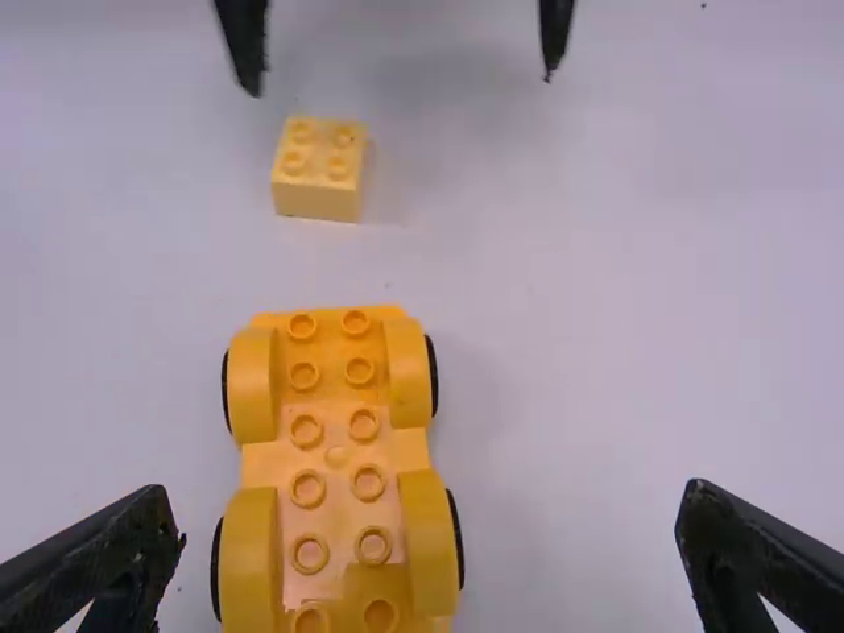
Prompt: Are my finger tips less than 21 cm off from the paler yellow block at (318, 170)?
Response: yes

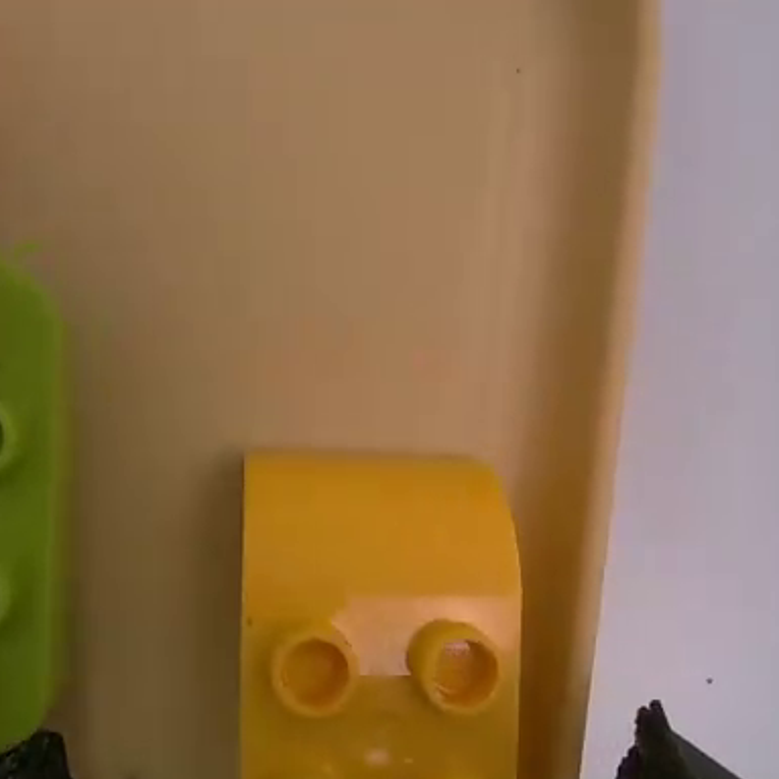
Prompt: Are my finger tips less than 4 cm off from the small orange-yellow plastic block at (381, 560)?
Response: yes

